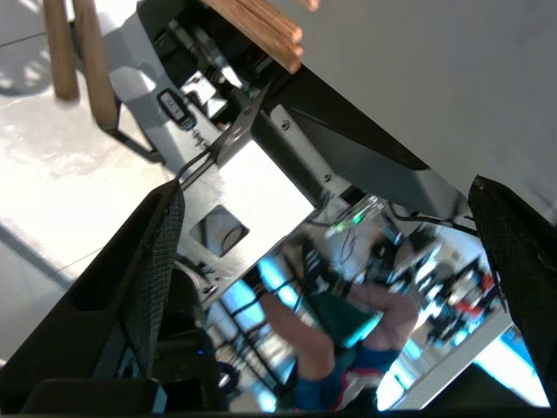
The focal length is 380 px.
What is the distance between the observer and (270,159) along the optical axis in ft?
1.472

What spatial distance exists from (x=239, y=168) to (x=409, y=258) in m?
2.760

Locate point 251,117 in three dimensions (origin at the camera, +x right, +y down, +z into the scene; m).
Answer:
(-0.032, -0.105, 0.441)

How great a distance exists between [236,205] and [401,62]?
1.123ft

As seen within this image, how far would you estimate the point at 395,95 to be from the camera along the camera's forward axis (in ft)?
0.490

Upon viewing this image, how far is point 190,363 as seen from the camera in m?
0.356

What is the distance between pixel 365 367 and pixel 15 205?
1501 millimetres

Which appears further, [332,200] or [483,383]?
[483,383]

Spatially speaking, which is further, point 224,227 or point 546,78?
point 224,227

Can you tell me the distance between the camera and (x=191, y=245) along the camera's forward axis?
1.546 ft

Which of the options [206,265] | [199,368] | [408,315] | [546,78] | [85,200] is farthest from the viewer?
[408,315]

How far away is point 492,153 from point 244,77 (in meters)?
0.700

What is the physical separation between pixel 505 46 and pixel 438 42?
0.075 feet

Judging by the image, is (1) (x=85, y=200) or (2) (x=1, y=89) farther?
(1) (x=85, y=200)

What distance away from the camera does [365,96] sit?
0.165m

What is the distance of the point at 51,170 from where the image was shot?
3.054 feet

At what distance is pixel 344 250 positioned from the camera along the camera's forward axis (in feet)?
7.186

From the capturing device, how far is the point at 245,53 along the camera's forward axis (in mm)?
727

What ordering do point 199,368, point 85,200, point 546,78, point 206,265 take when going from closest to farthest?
1. point 546,78
2. point 199,368
3. point 206,265
4. point 85,200

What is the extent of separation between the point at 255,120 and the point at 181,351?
25.6 centimetres

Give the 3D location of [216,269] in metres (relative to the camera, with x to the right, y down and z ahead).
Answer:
(-0.082, 0.079, 0.499)

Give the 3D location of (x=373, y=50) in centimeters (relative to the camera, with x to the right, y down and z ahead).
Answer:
(3.7, -6.2, 14.8)

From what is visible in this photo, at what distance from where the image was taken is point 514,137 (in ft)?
0.373
